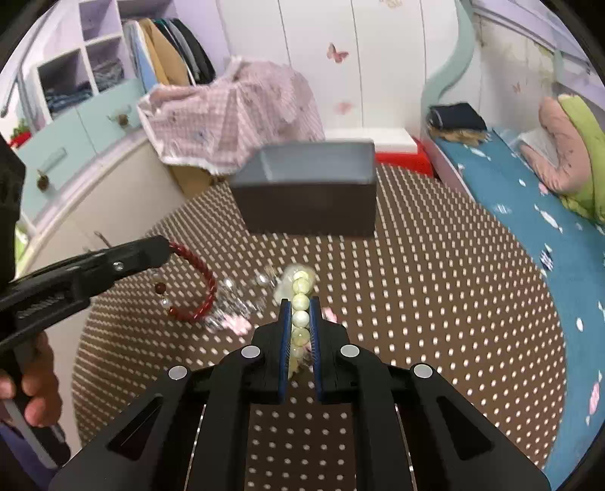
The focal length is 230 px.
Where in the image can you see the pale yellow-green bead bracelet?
[301, 320]

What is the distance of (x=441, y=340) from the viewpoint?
147 mm

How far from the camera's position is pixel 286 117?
2.900 feet

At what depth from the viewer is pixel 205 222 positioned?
0.997ft

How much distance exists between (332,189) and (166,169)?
958 millimetres

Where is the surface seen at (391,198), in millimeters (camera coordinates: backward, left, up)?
(-269, -115, 66)

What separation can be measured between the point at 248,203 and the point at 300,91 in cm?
108.4

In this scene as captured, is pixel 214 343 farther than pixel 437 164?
No

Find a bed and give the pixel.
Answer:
(530, 196)

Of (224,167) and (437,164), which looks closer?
(224,167)

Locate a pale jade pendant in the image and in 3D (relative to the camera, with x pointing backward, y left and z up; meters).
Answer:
(283, 291), at (-0.195, 0.013, -0.033)

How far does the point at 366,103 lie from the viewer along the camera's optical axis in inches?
46.21

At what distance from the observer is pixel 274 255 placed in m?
0.239

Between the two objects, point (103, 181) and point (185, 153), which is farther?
point (185, 153)

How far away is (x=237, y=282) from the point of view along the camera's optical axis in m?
0.223

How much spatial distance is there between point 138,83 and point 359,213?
1.159m

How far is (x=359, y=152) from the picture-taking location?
22.7cm

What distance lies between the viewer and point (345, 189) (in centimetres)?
19.5

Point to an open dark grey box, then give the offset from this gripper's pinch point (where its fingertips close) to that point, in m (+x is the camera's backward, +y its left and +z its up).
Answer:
(309, 203), offset (-0.087, -0.010, 0.081)

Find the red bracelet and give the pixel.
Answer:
(201, 291)

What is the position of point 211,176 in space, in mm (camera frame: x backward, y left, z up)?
(-894, 360, 311)

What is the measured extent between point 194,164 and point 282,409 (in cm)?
88.9
